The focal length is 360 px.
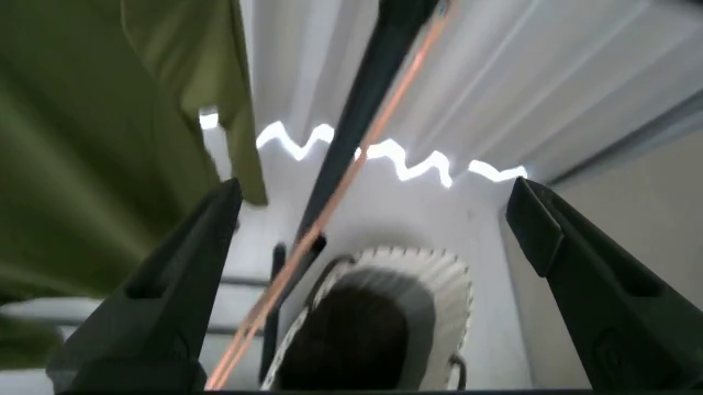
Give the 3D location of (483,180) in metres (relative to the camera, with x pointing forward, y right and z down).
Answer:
(1.481, 0.568, -0.064)

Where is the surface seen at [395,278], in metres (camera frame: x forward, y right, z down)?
(0.912, 0.123, 0.212)

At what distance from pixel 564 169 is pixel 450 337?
3.294ft

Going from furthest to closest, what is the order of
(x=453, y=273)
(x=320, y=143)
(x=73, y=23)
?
(x=320, y=143) → (x=453, y=273) → (x=73, y=23)

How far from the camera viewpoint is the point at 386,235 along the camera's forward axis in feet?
4.155

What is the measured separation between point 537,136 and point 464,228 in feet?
1.381

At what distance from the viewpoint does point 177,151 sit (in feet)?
1.339

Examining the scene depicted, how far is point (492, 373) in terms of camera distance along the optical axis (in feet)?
3.795

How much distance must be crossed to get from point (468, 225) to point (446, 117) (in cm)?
44.8

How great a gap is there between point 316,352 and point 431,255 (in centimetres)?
47.0

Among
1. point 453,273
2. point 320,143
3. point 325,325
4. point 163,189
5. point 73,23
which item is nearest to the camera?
point 73,23

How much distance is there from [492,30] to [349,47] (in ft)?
1.172

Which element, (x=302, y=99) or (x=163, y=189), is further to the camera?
(x=302, y=99)

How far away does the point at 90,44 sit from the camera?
0.247m

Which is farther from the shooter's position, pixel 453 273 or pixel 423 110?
pixel 423 110

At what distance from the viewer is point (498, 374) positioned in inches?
45.67

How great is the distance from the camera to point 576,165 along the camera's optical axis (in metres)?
1.349

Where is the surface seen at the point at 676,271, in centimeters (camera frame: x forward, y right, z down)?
(88.0, 83.2, 19.4)

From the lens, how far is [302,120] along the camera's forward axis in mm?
1182

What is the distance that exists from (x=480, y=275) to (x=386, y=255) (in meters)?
0.690

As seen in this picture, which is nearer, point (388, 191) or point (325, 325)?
point (325, 325)

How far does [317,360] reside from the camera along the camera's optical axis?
3.280 ft

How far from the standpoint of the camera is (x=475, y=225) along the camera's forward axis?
4.525 feet
